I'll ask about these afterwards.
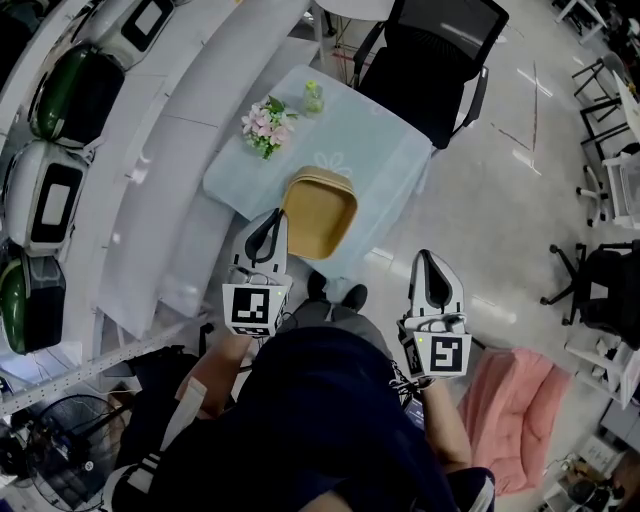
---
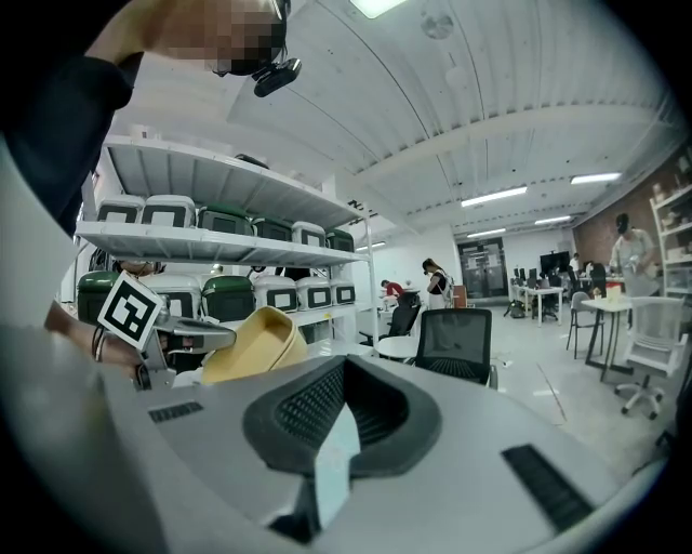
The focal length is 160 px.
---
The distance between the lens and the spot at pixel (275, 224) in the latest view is 0.980 metres.
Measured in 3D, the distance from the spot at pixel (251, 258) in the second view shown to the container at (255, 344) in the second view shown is 0.989 metres.
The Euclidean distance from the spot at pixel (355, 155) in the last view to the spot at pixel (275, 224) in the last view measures 1.670 metres.
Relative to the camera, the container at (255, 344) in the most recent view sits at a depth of 0.245 metres.
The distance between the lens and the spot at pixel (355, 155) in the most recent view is 1.897 metres.
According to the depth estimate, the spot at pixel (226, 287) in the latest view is 0.742 metres from the camera.
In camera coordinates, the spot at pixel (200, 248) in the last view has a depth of 0.693 metres.
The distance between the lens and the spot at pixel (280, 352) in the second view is 0.190 metres.
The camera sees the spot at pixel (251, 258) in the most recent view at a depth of 1.060 metres.
